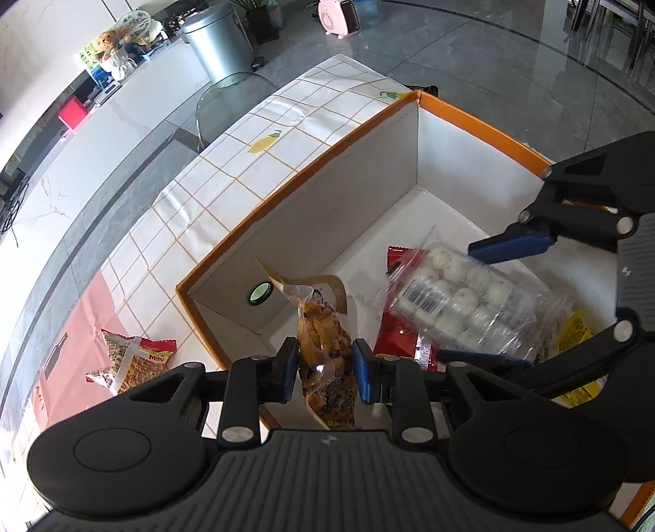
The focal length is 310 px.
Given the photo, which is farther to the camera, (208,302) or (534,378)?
(208,302)

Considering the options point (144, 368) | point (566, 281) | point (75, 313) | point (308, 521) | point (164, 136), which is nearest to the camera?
point (308, 521)

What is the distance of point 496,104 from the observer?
85.3 cm

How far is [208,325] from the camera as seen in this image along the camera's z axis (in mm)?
159

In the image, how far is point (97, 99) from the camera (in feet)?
3.241

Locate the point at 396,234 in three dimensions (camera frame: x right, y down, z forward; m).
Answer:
(0.060, -0.034, 0.265)

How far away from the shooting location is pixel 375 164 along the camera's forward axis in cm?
21.8

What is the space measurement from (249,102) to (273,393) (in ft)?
4.284

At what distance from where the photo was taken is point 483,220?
0.798ft

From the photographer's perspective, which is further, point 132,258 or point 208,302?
point 132,258

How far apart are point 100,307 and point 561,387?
0.439m

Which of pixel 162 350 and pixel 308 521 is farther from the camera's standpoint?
pixel 162 350

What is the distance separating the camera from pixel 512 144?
0.526 ft

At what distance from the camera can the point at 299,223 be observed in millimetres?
205

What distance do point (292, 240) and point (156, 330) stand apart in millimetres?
188

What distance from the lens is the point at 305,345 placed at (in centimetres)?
13.0

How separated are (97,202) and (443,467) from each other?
1.590m

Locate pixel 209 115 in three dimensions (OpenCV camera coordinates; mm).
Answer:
(-520, -696, 1142)

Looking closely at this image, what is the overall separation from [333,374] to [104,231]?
130.4 cm

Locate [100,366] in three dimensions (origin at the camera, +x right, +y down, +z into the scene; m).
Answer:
(-0.272, 0.111, 0.278)

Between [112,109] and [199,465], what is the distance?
1567mm

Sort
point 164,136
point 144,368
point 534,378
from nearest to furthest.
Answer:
point 534,378 < point 144,368 < point 164,136

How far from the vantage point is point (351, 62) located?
0.431 meters
